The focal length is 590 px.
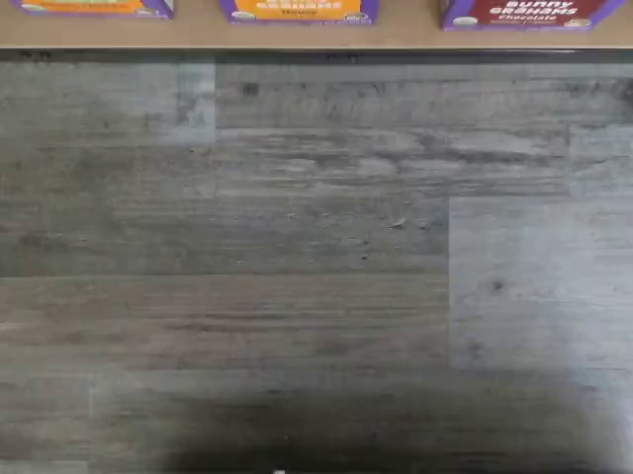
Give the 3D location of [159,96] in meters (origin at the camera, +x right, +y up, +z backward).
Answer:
(-0.176, 0.161, -0.637)

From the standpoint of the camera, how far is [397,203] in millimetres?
634

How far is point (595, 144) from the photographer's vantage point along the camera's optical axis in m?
0.630

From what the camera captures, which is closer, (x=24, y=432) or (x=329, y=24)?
(x=329, y=24)

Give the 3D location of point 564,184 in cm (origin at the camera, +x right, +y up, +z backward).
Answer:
(25.2, 6.7, -63.1)

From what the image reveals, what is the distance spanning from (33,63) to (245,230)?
286mm

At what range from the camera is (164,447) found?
0.646 metres

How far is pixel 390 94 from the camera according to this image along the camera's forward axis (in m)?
0.633

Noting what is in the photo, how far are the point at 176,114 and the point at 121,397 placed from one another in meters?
0.310

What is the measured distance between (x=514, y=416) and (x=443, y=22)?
16.02 inches

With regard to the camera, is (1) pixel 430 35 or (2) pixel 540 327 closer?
(1) pixel 430 35

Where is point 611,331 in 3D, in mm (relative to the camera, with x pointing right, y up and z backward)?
(303, -88, -635)

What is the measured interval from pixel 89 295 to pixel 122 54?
0.259 meters

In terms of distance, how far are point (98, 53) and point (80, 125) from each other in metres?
0.078

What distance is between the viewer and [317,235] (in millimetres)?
636

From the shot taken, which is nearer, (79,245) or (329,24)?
(329,24)

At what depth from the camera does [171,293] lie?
64.1 centimetres

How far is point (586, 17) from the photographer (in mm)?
519

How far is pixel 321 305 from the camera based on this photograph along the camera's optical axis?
638mm

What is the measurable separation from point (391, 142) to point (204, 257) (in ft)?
0.769

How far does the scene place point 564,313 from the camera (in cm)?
63.5
